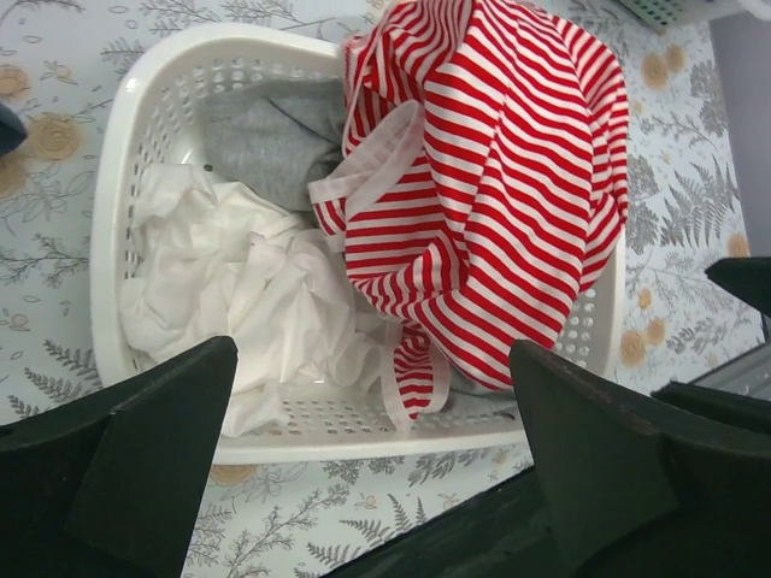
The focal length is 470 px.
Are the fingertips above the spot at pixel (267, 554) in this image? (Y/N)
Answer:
Y.
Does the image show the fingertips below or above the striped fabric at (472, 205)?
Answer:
Below.
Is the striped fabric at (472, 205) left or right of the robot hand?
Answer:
Right.
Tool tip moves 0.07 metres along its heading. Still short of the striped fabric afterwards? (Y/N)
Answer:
Y
